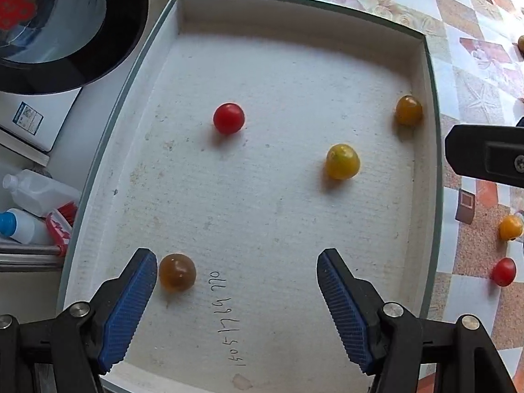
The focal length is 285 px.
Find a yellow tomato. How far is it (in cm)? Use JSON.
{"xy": [342, 161], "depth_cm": 16.0}
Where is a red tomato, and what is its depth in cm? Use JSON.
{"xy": [228, 118], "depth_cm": 17.4}
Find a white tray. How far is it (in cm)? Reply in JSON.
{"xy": [430, 103], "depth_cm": 16.0}
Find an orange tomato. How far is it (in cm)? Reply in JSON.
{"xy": [408, 110], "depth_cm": 17.1}
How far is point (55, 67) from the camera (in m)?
0.54
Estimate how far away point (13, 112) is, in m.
0.59
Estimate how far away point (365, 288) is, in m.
0.08
